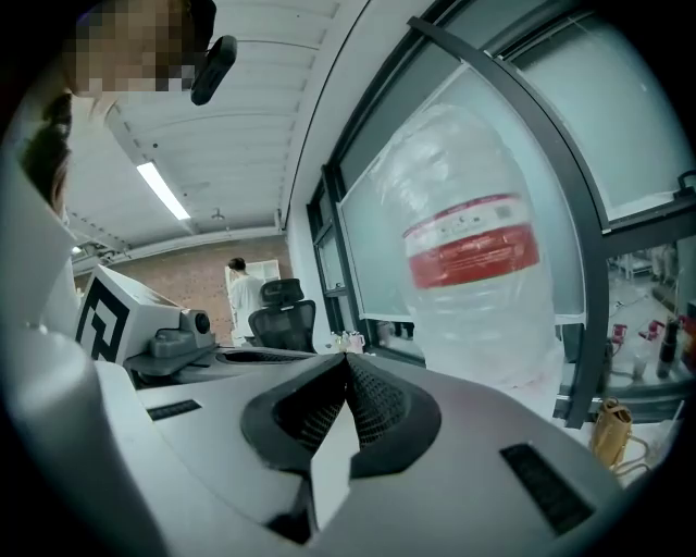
| shallower of the bottle near x=473, y=272 and the surface at x=299, y=272 | the bottle near x=473, y=272 |
| true distance the surface at x=215, y=263 to the surface at x=397, y=195 | 377.3 cm |
